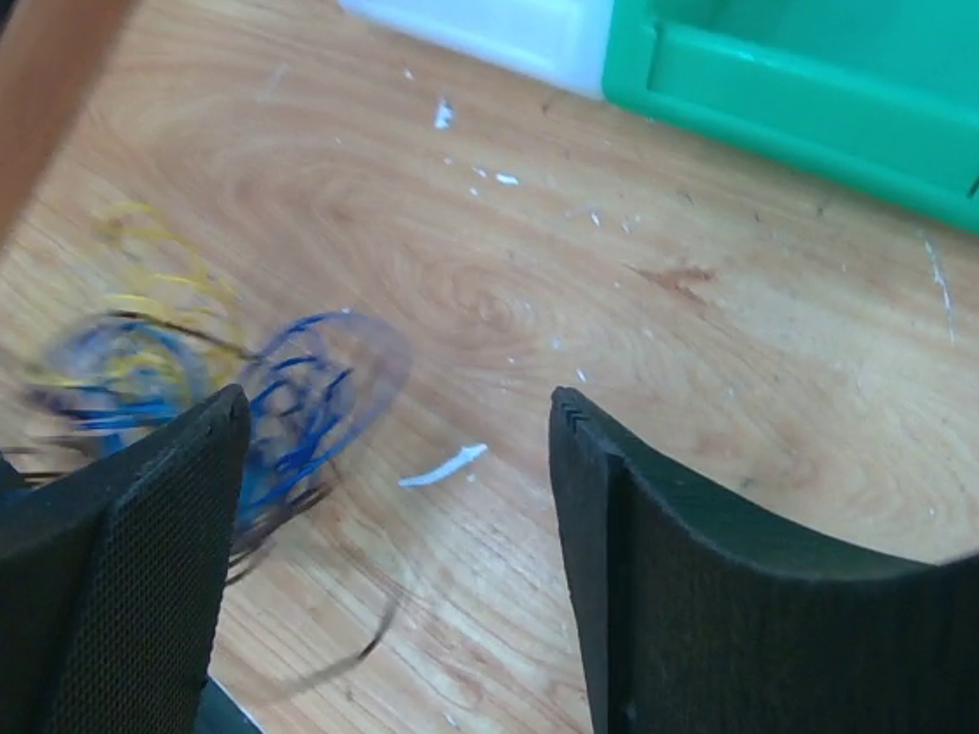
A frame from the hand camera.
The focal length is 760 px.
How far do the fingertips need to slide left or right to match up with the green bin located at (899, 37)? Right by 0.152 metres.
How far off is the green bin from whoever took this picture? 0.233 metres.
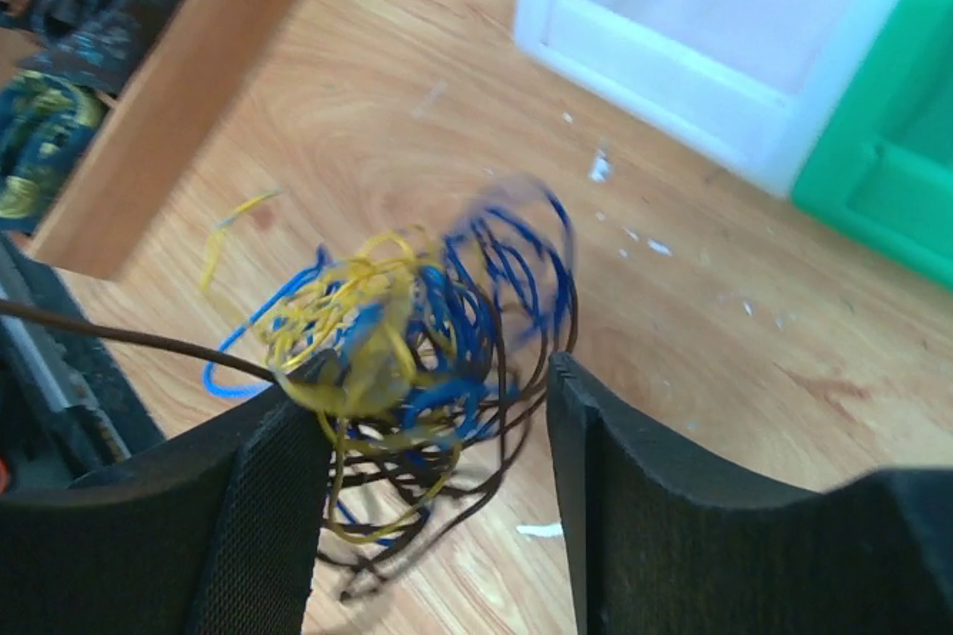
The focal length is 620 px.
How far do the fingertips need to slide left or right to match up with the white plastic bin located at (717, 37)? Right by 0.103 metres.
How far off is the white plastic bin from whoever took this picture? 0.240 metres.
